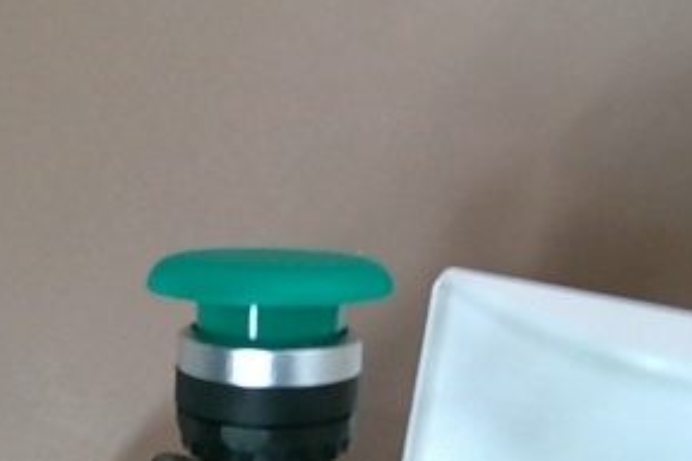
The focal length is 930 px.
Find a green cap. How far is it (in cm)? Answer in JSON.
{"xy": [263, 296], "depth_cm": 14.1}
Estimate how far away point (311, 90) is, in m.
0.40
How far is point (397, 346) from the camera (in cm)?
42.3
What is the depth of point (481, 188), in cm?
39.5
